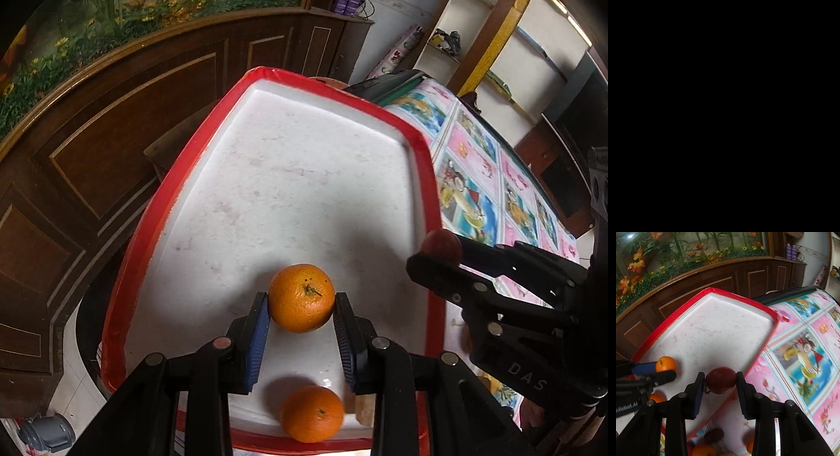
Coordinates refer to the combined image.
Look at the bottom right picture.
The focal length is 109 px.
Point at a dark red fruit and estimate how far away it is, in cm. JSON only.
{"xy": [721, 380], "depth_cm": 10.7}
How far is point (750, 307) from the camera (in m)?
0.223
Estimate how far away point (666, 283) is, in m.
0.601
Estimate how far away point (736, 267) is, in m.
0.723
